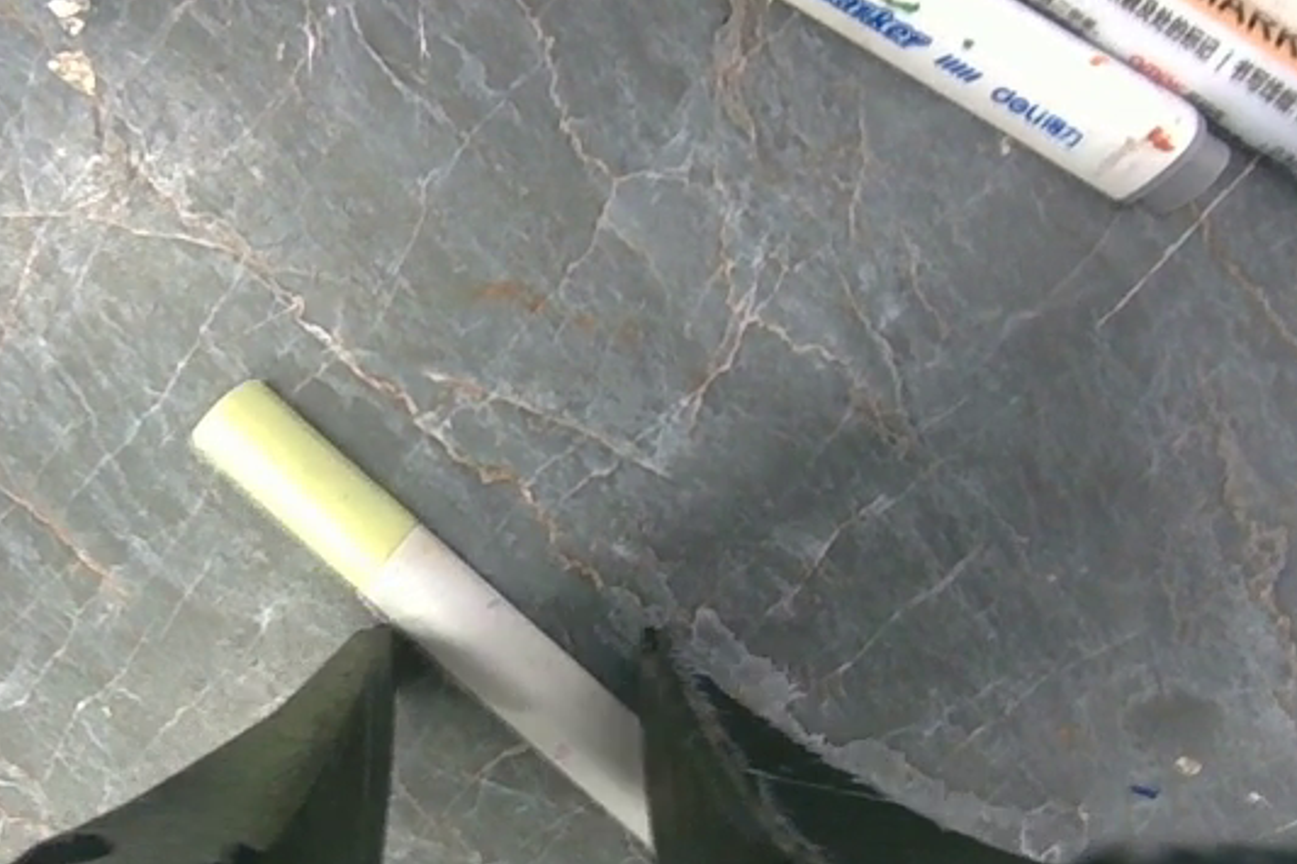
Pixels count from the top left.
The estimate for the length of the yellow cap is 1.2 in.
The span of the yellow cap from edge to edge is 0.5 in.
